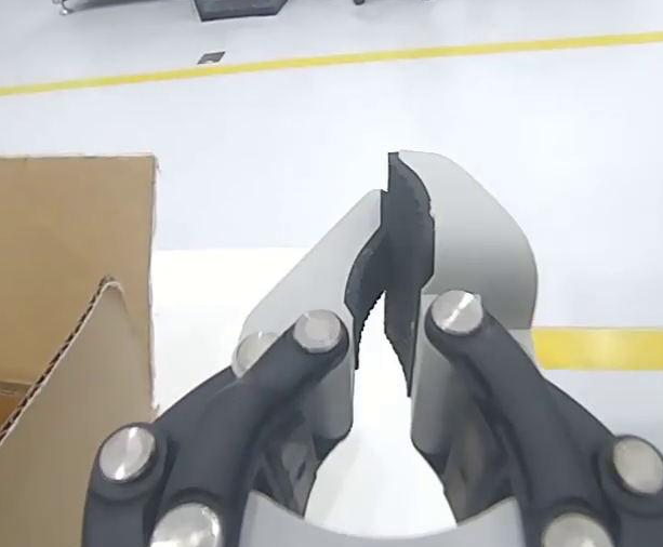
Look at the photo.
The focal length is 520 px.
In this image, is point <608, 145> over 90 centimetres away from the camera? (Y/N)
Y
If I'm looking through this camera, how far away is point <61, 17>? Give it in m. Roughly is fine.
3.39 metres
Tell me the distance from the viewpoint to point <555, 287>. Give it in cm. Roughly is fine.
118 centimetres
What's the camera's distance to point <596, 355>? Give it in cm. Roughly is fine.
105 centimetres
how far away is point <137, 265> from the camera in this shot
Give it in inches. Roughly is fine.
10 inches
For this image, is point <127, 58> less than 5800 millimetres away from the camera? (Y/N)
Y
